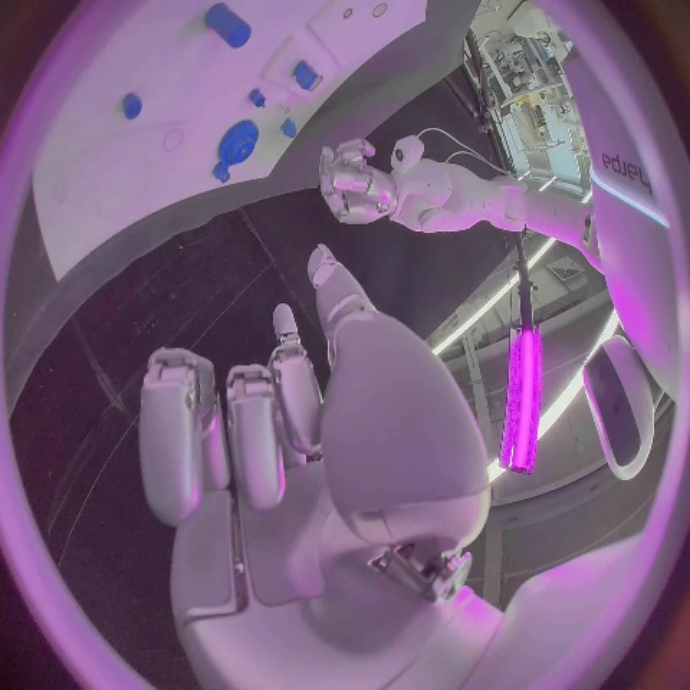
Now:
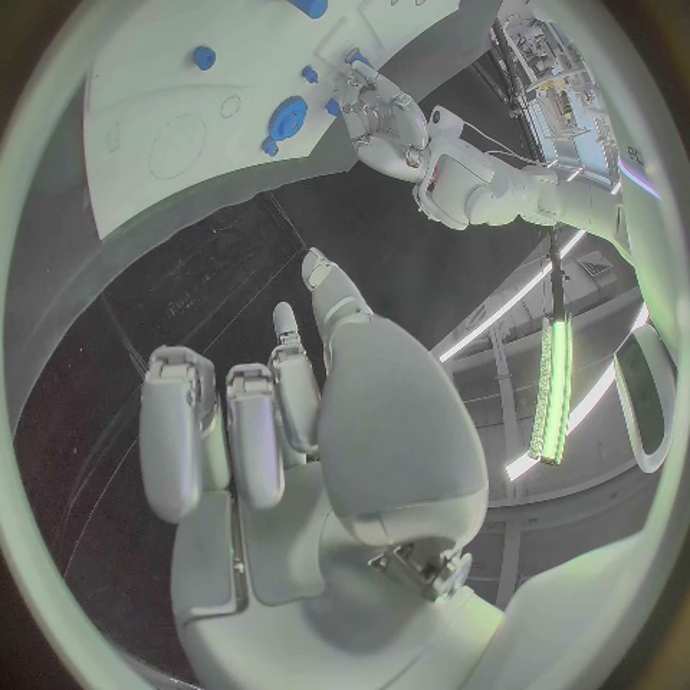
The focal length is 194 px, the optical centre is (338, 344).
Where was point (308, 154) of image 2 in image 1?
[267, 174]
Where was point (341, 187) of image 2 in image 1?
[310, 201]
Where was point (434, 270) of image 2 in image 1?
[404, 283]
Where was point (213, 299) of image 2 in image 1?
[179, 317]
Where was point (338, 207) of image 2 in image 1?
[307, 221]
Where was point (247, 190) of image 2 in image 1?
[204, 214]
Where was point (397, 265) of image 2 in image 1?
[366, 278]
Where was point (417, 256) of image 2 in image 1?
[386, 269]
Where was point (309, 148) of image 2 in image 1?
[268, 169]
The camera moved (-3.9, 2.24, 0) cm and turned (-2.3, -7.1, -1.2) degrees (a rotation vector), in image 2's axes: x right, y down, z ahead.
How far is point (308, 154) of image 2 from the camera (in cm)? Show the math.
Same point in image 1: (267, 174)
Lens distortion: too large to triangulate
Depth ≈ 34.8 cm
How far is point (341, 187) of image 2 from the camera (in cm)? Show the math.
Same point in image 1: (310, 201)
Lens distortion: too large to triangulate
Depth ≈ 88.2 cm
